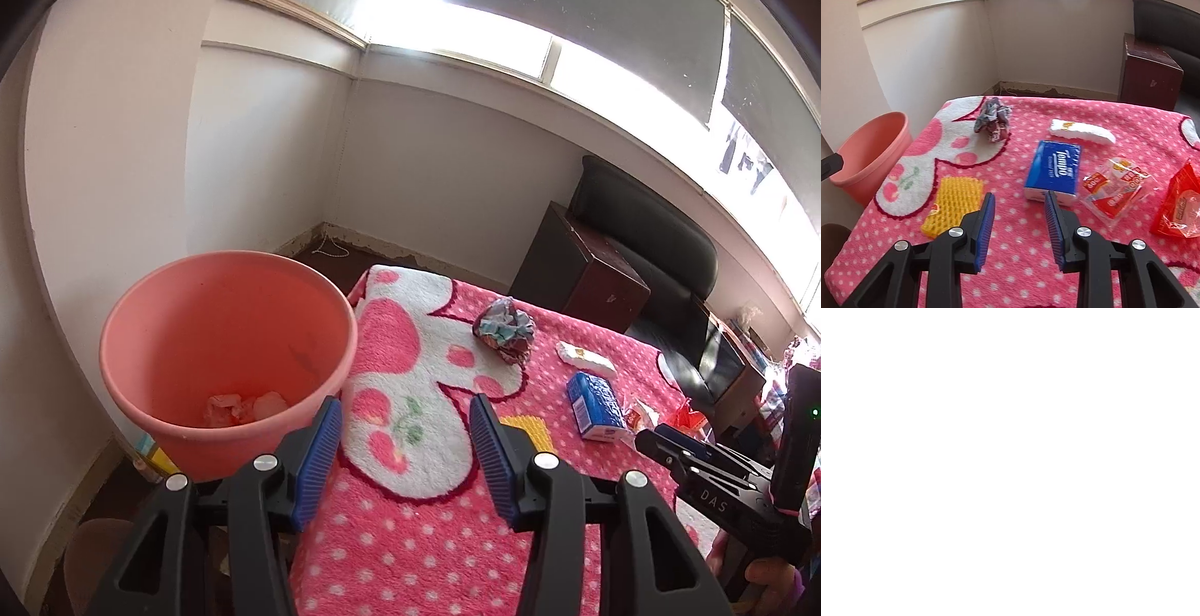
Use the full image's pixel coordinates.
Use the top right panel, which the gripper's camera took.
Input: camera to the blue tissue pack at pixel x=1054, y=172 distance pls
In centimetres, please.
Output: Roughly 19.1 centimetres.
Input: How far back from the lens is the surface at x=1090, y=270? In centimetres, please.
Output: Roughly 5.3 centimetres.
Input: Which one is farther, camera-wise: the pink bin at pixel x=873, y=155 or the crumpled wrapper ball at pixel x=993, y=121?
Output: The pink bin.
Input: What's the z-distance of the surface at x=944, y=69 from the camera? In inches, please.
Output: Roughly 39.6 inches.
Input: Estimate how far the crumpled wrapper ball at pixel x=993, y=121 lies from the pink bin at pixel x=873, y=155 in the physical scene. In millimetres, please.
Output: Roughly 366 millimetres.
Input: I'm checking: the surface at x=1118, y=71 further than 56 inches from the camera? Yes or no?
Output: No.
